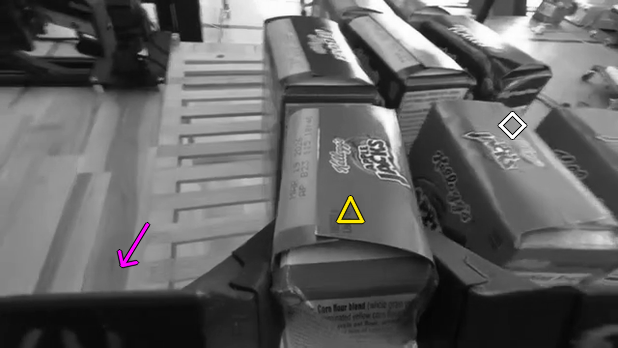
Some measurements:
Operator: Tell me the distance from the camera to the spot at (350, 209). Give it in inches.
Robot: approx. 2.9 in
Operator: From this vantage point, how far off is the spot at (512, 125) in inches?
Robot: approx. 4.7 in
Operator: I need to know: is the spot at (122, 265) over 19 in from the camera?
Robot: no
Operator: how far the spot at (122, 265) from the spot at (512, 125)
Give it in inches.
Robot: approx. 15.7 in
